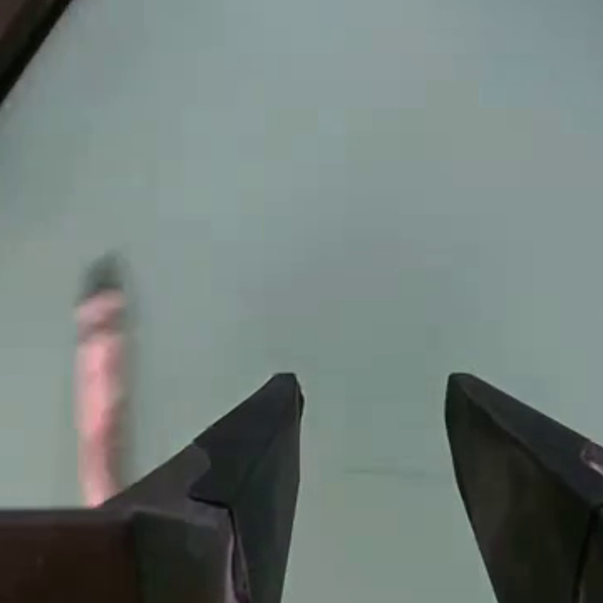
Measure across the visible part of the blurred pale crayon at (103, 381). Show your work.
Physical size ≈ 1.4 cm
Edge pixels: (76, 381), (121, 381)
Size in pixels = 121 − 76 = 45 px
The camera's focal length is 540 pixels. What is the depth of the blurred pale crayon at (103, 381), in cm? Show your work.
Depth = focal length × physical size ÷ size in pixels = 540 × 1.4 ÷ 45 = 16.8 cm
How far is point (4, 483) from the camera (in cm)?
17.4
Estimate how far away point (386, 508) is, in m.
0.17
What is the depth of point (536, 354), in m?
0.17
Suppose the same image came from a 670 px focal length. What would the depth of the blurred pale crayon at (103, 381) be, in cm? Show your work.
Depth = focal length × physical size ÷ size in pixels = 670 × 1.4 ÷ 45 = 20.8 cm
